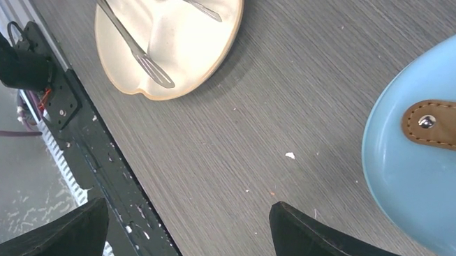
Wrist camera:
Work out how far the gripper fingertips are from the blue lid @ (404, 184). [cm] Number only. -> 10.0
